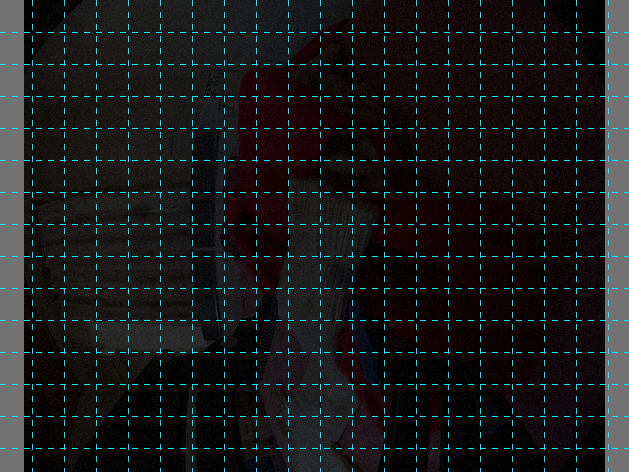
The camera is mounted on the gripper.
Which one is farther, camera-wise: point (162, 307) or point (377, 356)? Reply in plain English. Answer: Of point (162, 307) and point (377, 356), the more remote from the camera is point (162, 307).
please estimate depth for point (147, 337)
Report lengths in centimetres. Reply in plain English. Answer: Measured from the camera, point (147, 337) is 155cm away.
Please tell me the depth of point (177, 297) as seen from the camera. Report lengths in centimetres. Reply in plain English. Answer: The photo places point (177, 297) at a depth of 163cm.
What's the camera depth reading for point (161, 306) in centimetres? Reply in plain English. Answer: Looking through the camera, point (161, 306) is about 159cm away.
